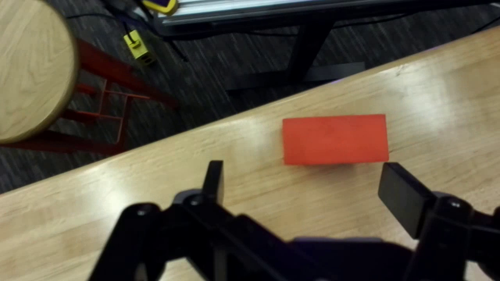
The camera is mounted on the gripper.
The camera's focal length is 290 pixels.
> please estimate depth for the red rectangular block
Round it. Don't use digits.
twenty-two centimetres
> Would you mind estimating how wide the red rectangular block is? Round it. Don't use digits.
four centimetres
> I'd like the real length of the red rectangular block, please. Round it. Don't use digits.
eight centimetres
